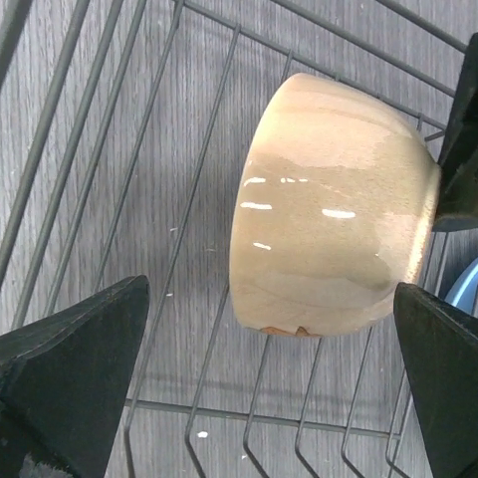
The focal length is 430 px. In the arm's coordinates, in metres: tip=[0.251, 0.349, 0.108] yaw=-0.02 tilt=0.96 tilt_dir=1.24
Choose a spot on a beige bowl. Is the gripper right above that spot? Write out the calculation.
Beige bowl: pixel (329, 244)
Spot straight below the gripper: (262, 287)
Gap right in the picture: about 0.019 m
Gap up in the picture: about 0.015 m
Picture right, in the arm's axes = (cos(yaw), sin(yaw)) = (cos(-0.02), sin(-0.02)) = (1.000, -0.020)
Picture up, in the arm's axes = (-sin(yaw), cos(yaw)) = (0.020, 1.000)
Move = gap right * picture right + gap up * picture up = 0.019 * (1.000, -0.020) + 0.015 * (0.020, 1.000) = (0.019, 0.015) m
New position = tip + move = (0.251, 0.349) + (0.019, 0.015) = (0.270, 0.364) m
Distance to move = sqrt(0.019^2 + 0.015^2) = 0.024 m
Lined up (within 0.02 m)? 0.024 >= 0.02, so no
